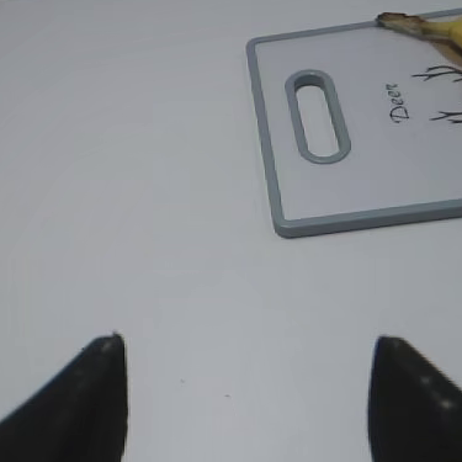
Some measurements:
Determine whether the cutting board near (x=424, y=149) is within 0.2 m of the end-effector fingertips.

no

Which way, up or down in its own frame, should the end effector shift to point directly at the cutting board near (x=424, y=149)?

down

